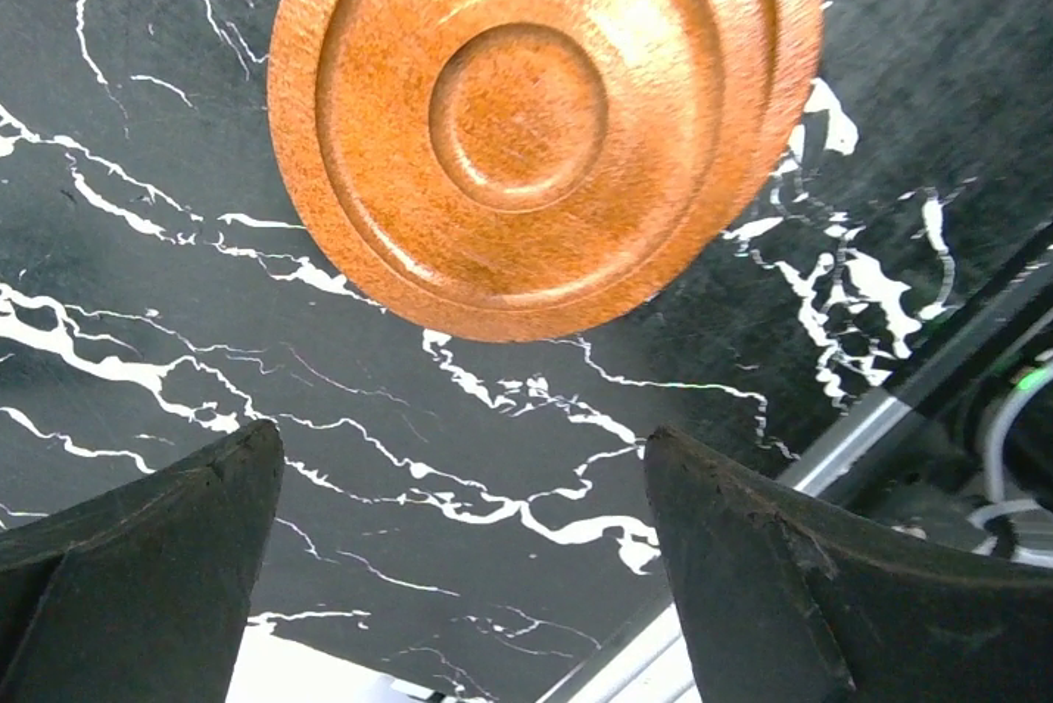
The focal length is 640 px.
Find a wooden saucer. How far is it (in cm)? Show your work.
Location: (532, 139)
Opposite edges: (282, 168), (770, 168)
Apparent span = 770 - 282 = 488 px
Actual span ≈ 11.6 cm
Depth = focal length · actual span / apparent span = 640 · 11.6 / 488 = 15.2 cm
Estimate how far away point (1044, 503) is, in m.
0.201
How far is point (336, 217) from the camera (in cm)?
14.9
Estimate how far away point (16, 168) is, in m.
0.174
